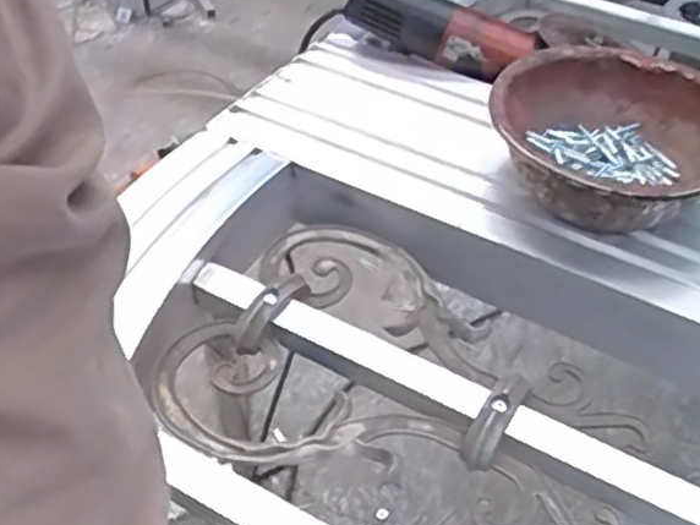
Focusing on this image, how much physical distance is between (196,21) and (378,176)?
5.360 feet

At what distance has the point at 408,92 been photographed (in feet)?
2.557

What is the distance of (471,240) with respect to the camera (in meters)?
0.624

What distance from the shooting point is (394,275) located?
0.635 meters

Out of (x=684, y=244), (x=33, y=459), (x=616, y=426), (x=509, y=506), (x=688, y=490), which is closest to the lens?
(x=33, y=459)

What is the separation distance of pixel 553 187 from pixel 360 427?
22.4 centimetres

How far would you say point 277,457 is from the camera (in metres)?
0.518

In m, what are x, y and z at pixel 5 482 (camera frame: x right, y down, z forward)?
(-0.103, 0.066, 0.247)

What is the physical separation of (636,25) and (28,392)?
31.80 inches

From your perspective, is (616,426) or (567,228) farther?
(567,228)

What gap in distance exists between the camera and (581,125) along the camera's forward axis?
69.3cm

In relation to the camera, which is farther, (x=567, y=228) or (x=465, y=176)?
(x=465, y=176)

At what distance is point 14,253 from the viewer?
231mm

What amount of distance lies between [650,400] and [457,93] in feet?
1.095

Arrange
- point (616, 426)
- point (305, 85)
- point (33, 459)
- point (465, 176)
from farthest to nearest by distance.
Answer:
point (305, 85), point (465, 176), point (616, 426), point (33, 459)

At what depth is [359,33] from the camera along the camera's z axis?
0.810 meters

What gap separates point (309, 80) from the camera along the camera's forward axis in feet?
2.554

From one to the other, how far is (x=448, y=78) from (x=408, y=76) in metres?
0.041

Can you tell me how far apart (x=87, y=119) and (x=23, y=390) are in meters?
0.086

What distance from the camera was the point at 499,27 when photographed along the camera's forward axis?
76.9 centimetres

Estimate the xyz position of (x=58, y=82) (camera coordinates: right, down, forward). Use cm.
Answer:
(-9.0, -5.5, 25.4)

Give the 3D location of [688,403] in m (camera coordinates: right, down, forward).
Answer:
(0.255, 0.106, 0.594)
